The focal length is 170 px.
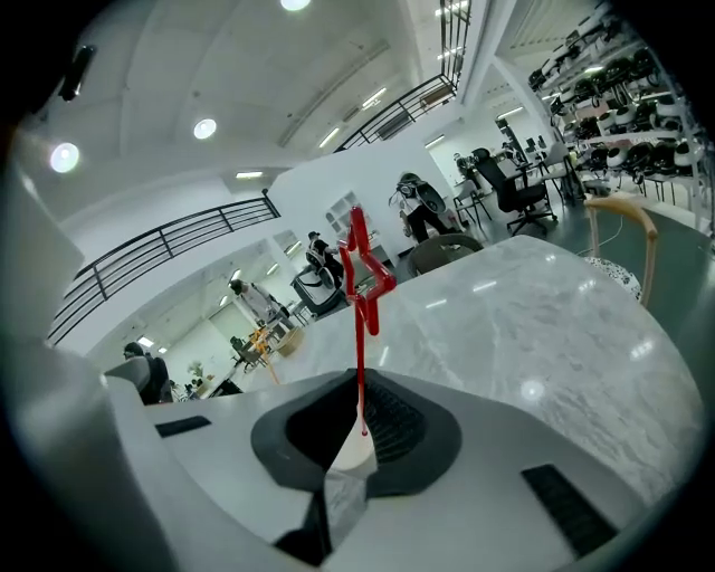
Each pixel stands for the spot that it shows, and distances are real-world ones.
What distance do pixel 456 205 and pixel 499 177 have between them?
142.6 cm

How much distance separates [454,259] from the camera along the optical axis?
3.894 ft

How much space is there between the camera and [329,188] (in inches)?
139.17

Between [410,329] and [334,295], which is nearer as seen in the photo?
[410,329]

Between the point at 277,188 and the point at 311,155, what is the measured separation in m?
4.634

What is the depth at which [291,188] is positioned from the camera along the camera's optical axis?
3.834 metres

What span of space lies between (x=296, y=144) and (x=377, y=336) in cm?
870.4

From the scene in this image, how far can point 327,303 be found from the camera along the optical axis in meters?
3.736

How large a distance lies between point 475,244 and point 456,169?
5106 mm

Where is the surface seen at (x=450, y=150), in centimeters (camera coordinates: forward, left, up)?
(395.0, -273.7, 423.6)

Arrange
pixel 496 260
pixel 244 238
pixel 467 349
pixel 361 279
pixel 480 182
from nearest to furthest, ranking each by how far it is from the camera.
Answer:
pixel 467 349, pixel 496 260, pixel 361 279, pixel 244 238, pixel 480 182

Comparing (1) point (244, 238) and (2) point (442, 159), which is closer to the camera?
(1) point (244, 238)

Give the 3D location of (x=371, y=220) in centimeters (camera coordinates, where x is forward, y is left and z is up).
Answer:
(359.4, -22.2, 150.6)

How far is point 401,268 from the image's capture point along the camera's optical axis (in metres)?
3.239

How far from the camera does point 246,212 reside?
3801mm

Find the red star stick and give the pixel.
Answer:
[359, 336]

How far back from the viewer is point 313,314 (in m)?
3.967

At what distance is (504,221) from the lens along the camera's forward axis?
2.099 meters
